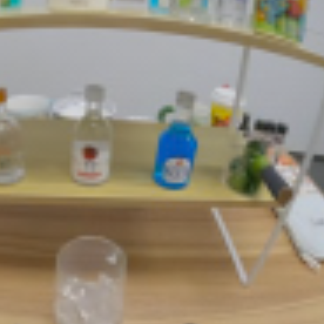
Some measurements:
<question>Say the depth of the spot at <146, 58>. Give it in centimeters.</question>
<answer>200.7 centimeters.</answer>
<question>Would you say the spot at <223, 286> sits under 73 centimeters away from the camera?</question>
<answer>Yes.</answer>
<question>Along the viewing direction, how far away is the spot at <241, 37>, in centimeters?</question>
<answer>23.8 centimeters.</answer>
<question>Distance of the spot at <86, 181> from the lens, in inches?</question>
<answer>11.9 inches.</answer>
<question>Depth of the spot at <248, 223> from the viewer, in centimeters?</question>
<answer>55.5 centimeters.</answer>
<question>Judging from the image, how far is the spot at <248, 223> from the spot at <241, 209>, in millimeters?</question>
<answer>41 millimeters.</answer>
